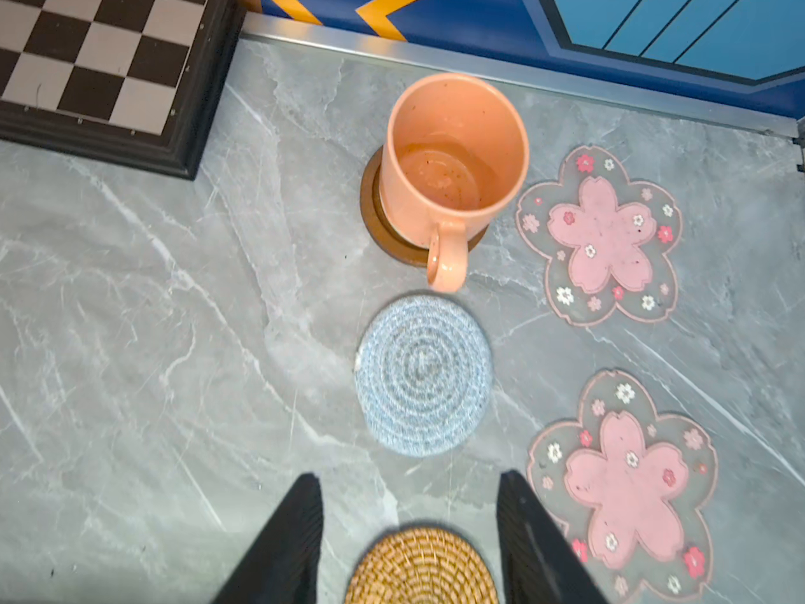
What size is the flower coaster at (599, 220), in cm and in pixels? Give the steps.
True span ~ 14.6 cm
Edges: (594, 146), (605, 318)
Apparent span = sqrt((605 - 594)**2 + (318 - 146)**2) = 172 px
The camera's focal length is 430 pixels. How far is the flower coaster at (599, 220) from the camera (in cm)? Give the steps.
Depth = focal length * true span / apparent span = 430 * 14.6 / 172 = 36.5 cm
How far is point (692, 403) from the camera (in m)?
0.350
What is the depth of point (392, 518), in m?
0.299
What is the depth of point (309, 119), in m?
0.364
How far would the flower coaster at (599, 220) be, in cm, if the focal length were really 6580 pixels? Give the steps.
Depth = focal length * true span / apparent span = 6580 * 14.6 / 172 = 558.5 cm
